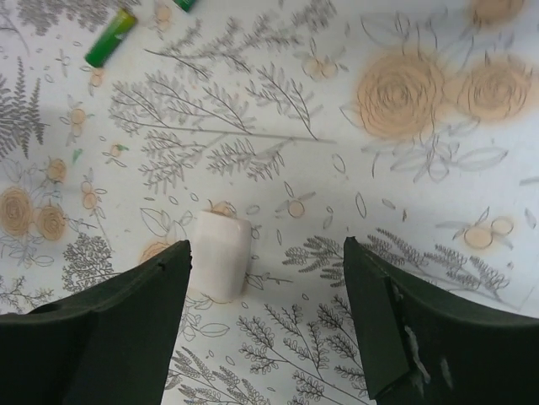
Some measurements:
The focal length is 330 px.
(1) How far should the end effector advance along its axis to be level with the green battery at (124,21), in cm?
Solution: Around 14.2 cm to go.
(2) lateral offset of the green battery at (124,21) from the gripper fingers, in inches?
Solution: 3.6 in left to line up with the green battery at (124,21).
